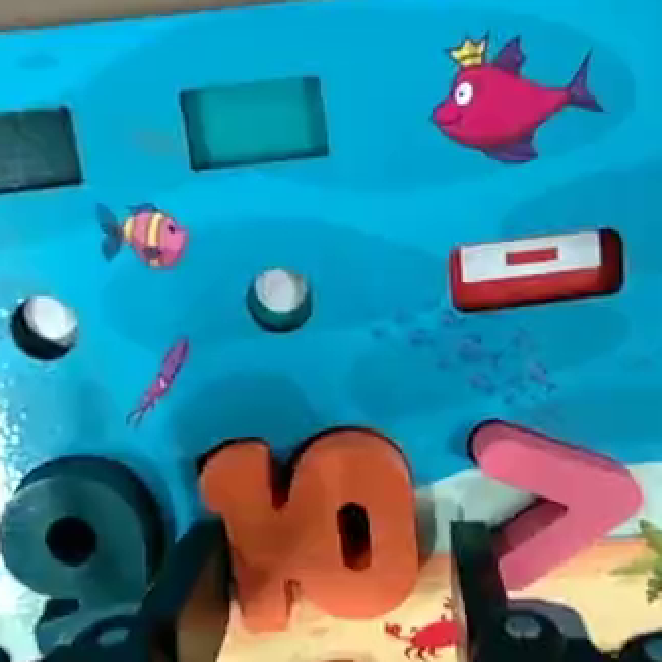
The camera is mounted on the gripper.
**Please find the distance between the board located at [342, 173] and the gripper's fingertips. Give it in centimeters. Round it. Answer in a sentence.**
The separation between the fingertips and the board located at [342, 173] measures 7 centimeters.

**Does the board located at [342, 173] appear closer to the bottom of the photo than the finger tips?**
No.

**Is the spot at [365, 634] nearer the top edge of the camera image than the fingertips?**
No.

